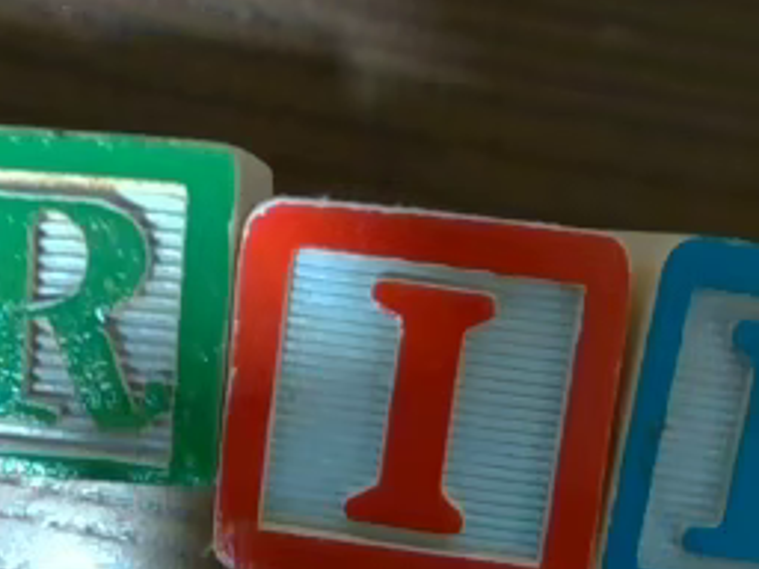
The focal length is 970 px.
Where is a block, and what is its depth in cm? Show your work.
Position in the image: (431, 321)
Edges: (234, 382), (611, 423)
Size in pixels = √((611 − 234)² + (423 − 382)²) = 379 px
Physical size ≈ 2.9 cm
Depth = focal length × physical size ÷ size in pixels = 970 × 2.9 ÷ 379 = 7.4 cm
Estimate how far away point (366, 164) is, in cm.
10.2
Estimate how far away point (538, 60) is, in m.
0.100
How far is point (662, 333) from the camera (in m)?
0.073
